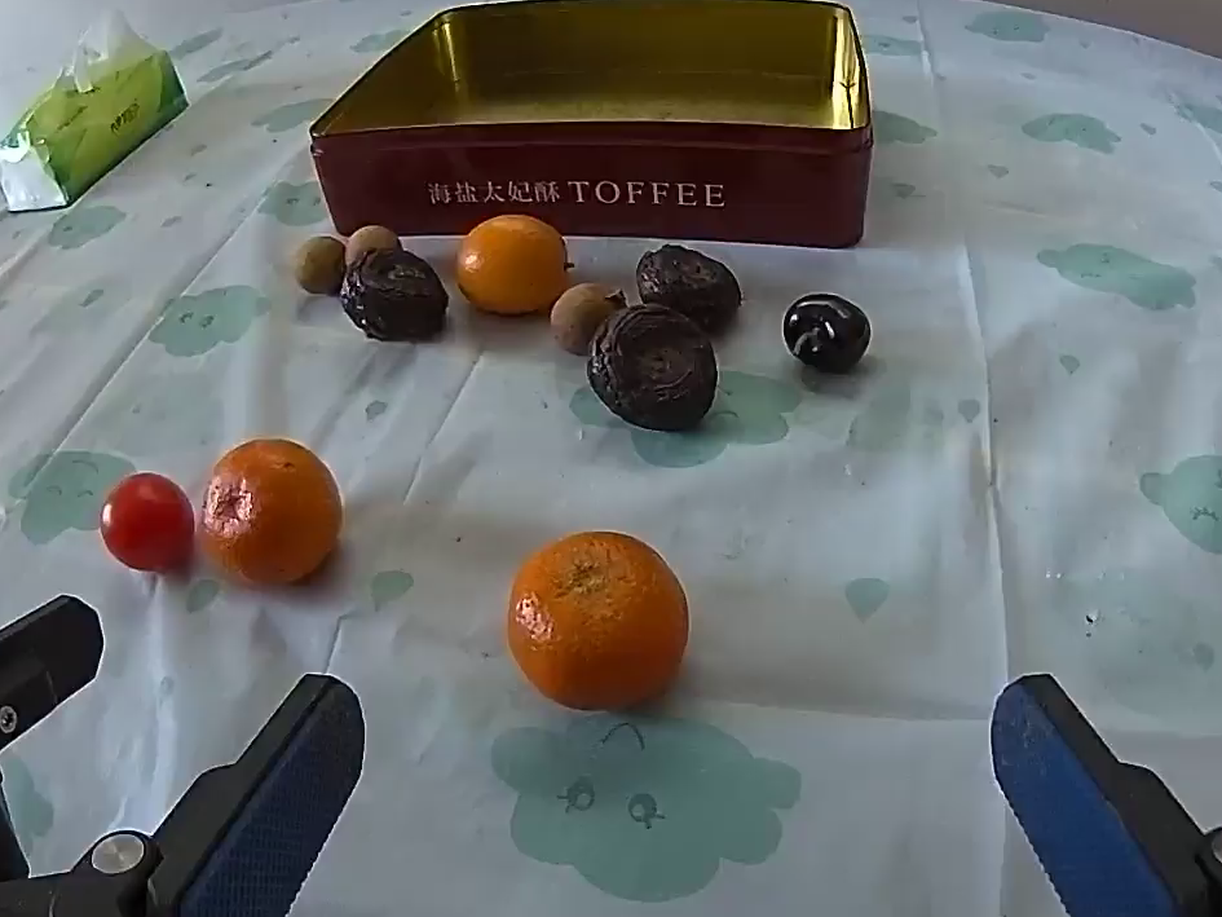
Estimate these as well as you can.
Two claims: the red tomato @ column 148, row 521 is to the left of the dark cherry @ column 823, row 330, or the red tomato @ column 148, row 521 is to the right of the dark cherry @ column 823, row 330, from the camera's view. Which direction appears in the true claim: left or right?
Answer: Left.
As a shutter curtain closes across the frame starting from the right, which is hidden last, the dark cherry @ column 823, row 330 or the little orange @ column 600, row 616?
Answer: The little orange.
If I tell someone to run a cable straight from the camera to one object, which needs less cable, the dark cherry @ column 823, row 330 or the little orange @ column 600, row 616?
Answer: The little orange.
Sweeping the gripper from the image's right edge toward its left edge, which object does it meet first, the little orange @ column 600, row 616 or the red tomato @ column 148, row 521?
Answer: The little orange.
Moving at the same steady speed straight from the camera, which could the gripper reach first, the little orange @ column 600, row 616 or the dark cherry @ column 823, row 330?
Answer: The little orange.
